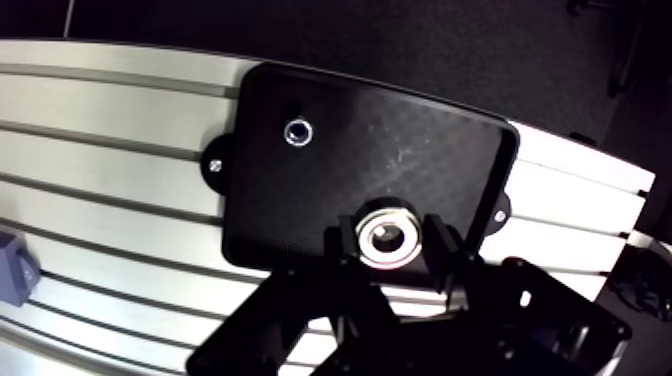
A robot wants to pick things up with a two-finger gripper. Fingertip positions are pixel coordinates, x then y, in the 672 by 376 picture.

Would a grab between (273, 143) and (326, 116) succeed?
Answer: Yes

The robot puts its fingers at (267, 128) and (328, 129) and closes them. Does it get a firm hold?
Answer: Yes

